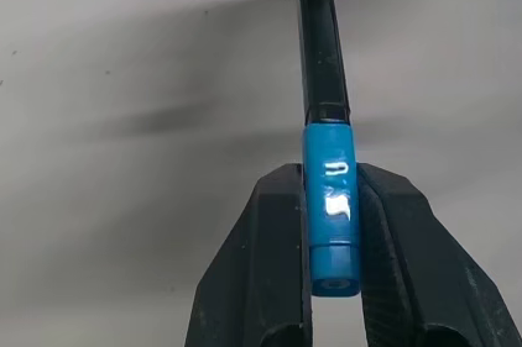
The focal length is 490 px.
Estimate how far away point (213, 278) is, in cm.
7.0
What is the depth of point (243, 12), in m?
0.268
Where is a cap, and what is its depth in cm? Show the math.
Location: (330, 226)
Edge pixels: (327, 123), (338, 297)
Apparent size = √((338 − 327)² + (297 − 123)²) = 174 px
Actual size ≈ 3.4 cm
Depth = focal length × actual size ÷ apparent size = 490 × 3.4 ÷ 174 = 9.6 cm
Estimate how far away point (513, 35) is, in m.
0.233
